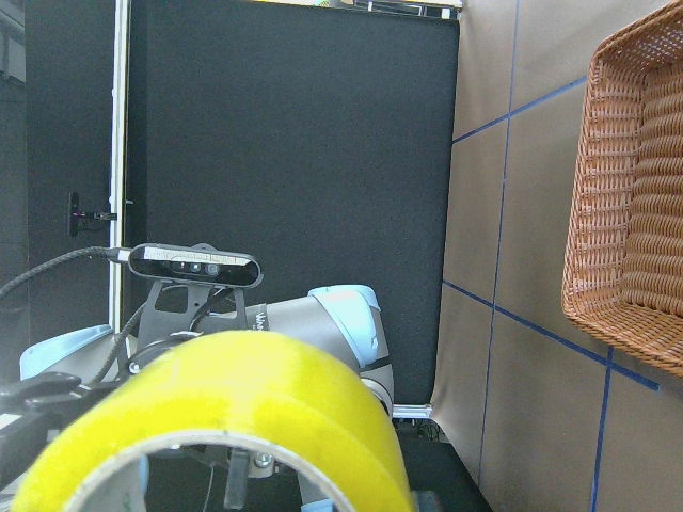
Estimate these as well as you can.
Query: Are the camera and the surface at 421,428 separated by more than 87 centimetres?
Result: Yes.
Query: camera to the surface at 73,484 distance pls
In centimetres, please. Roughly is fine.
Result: Maybe 11 centimetres.
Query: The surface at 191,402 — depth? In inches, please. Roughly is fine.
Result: It's roughly 4 inches from the lens.
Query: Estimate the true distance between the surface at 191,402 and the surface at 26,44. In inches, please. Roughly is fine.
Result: Approximately 62 inches.
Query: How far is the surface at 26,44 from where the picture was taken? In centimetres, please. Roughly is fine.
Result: Estimated at 133 centimetres.
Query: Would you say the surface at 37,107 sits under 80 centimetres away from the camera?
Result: No.
